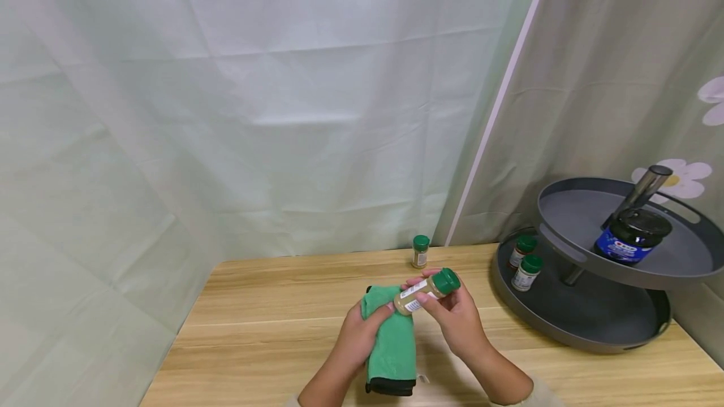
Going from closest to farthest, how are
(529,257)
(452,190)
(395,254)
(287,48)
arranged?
1. (287,48)
2. (529,257)
3. (452,190)
4. (395,254)

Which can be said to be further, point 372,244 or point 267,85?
point 372,244

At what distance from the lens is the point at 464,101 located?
0.486 m

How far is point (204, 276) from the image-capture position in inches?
25.80

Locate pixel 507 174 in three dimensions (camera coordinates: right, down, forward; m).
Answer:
(0.284, -0.069, 0.562)

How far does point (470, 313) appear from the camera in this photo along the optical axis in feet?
1.235

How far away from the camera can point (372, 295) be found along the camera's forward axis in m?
0.410

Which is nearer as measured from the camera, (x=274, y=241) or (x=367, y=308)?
(x=367, y=308)

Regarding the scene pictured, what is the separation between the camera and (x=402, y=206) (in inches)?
24.51

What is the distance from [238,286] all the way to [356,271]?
0.287m

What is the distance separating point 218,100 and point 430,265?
0.574 metres

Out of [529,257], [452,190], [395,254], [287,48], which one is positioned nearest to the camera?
[287,48]

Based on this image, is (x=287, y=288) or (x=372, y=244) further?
(x=372, y=244)

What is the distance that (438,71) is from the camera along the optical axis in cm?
43.1

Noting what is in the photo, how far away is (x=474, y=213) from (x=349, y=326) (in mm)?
398

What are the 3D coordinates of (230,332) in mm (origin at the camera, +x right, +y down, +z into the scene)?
(-295, 293, 550)

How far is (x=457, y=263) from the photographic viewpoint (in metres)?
0.665

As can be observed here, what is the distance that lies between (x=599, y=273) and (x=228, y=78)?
64.9 centimetres

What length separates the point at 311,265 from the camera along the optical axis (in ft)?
2.258

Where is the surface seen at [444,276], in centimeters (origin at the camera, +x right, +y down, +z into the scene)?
(10.2, 11.5, 38.0)

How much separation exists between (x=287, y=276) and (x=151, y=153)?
15.66 inches

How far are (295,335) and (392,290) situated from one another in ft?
0.843

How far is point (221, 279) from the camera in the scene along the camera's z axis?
660mm
